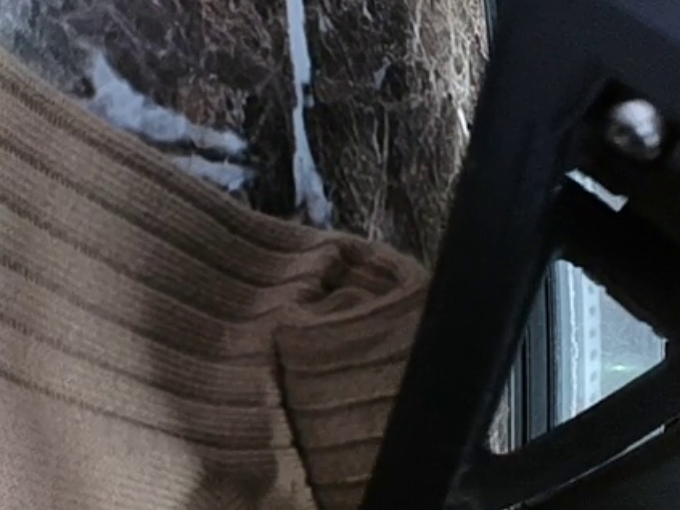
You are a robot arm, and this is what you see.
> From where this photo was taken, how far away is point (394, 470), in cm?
6.4 cm
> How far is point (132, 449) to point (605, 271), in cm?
6.7 cm
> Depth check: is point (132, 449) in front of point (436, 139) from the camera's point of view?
Yes
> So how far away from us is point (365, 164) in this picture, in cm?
11.4 cm
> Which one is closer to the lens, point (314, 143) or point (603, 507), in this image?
Point (603, 507)
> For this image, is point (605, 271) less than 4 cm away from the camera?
No
